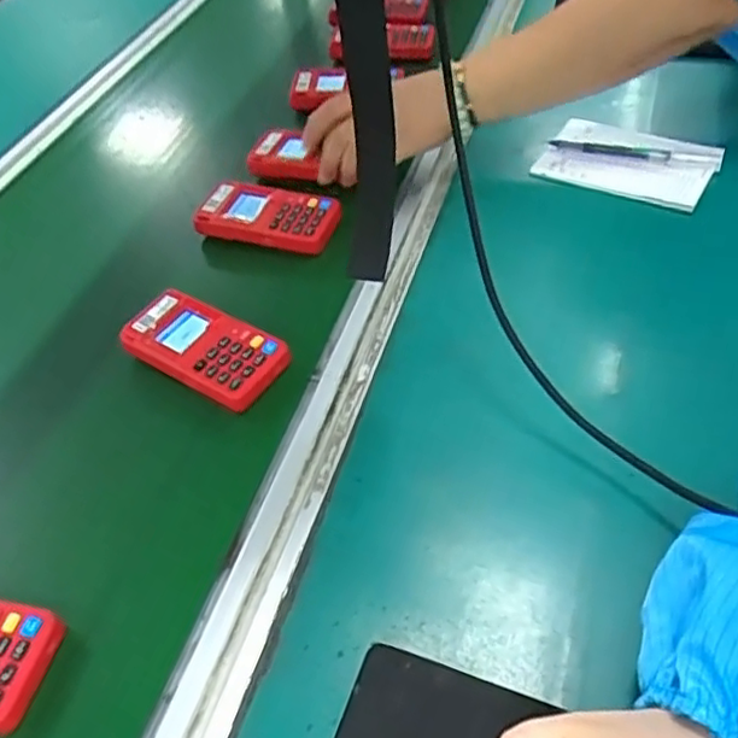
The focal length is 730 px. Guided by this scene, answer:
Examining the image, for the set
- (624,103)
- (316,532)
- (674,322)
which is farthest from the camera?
(674,322)

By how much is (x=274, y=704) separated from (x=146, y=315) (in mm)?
305

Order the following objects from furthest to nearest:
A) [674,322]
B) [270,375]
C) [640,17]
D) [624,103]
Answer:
[674,322] → [624,103] → [640,17] → [270,375]

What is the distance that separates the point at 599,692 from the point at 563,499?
0.114 metres

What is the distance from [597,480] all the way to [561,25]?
418 mm

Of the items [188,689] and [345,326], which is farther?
[345,326]

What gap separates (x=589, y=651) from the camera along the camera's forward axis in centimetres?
37.6

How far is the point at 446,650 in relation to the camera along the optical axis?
0.384 metres

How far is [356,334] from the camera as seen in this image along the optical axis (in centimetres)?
55.2

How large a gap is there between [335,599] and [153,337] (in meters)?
0.250

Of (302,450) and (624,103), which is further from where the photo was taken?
(624,103)

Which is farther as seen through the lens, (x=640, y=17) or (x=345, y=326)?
(x=640, y=17)

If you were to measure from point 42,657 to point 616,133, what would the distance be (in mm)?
622

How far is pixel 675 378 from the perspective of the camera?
3.384 ft

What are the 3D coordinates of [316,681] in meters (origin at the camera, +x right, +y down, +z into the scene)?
(-0.027, 0.163, 0.381)

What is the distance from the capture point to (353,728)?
34.8 cm

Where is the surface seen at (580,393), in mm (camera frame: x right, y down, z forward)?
(309, 36, 1070)

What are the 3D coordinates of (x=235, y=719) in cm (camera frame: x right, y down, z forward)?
(-6.7, 17.7, 37.1)

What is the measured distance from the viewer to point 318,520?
1.472 feet

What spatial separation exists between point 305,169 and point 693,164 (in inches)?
13.59

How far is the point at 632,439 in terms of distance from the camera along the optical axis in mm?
1141

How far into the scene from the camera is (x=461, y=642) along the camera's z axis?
38.7cm

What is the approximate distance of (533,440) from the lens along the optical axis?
47.3 cm
